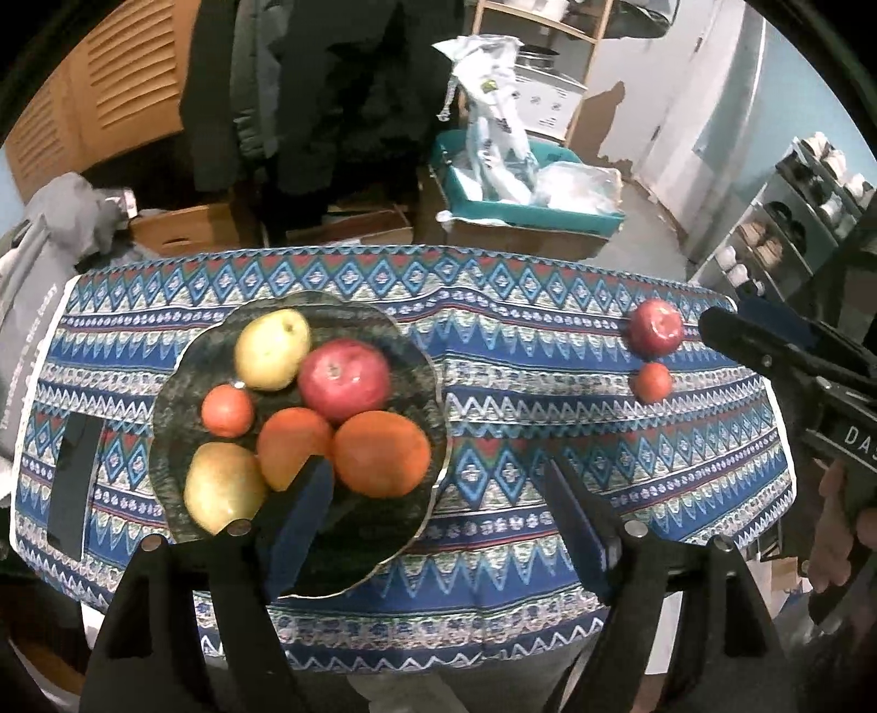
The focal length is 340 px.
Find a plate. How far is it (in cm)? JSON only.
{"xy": [363, 531], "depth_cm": 22.1}
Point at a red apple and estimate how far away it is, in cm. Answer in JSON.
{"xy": [342, 377], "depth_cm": 22.7}
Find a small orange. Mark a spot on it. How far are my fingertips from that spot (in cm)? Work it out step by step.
Where the fingertips would meet: pixel (435, 457), depth ~ 13.1 cm
Small orange: pixel (379, 449), depth ~ 19.9 cm
Ahead = object depth - fingertip depth = 19.9 - 13.1 = 6.8 cm
Right of the fingertips ~ -3.5 cm
Down from the fingertips ~ 1.4 cm
Total distance = sqrt(ahead**2 + right**2 + down**2) = sqrt(6.8**2 + (-3.5)**2 + 1.4**2) = 7.8 cm
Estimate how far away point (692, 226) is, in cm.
115.5
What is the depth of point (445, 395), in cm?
26.9
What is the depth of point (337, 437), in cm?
21.0
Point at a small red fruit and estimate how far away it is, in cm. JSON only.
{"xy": [653, 384], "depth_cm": 31.4}
